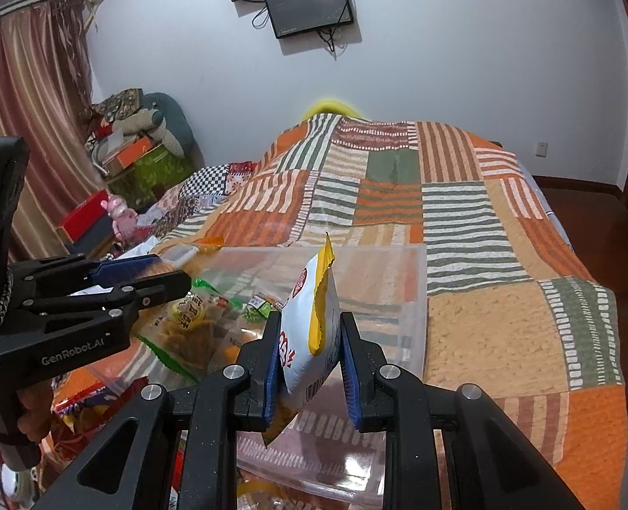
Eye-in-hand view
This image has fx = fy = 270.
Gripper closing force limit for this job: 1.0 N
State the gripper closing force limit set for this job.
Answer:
The gripper closing force limit is 1.0 N.
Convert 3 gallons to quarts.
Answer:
12 quarts
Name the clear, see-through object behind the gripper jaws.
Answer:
A plastic bin
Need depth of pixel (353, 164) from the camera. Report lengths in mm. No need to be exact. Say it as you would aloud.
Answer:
five hundred twenty millimetres
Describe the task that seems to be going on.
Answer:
Grippers are being used to move packaged snacks into or out of a clear plastic bin.
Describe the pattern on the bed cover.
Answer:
It has a patchwork pattern of striped and plain blocks in orange, green, tan and white.
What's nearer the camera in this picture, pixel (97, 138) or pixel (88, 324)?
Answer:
pixel (88, 324)
